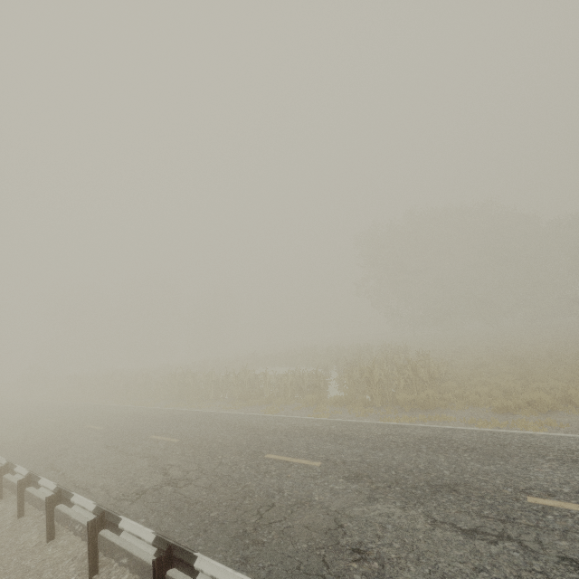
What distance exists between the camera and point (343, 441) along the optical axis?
848 centimetres

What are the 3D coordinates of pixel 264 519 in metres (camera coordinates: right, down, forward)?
(-0.47, 4.34, 5.46)

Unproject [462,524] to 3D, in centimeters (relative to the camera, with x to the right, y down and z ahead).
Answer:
(277, 376, 463)

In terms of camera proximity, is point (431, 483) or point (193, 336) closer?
point (431, 483)

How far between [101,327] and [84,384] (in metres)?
32.3

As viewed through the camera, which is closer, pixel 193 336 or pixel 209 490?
pixel 209 490

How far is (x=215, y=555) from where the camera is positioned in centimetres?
477

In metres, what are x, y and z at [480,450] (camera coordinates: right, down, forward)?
(4.62, 3.88, 6.99)

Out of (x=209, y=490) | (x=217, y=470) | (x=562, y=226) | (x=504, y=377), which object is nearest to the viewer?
(x=209, y=490)

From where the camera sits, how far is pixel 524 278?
32.2 metres

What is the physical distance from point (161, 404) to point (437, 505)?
59.0ft

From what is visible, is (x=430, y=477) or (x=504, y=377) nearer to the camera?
(x=430, y=477)

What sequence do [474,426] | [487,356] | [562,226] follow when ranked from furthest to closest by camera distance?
[562,226]
[487,356]
[474,426]

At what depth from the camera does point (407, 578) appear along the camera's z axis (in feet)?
12.7

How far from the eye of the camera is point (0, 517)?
24.0 feet

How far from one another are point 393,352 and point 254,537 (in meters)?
15.5

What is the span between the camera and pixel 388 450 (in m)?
7.52

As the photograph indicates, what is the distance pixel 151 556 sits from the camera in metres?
4.99

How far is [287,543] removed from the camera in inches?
189
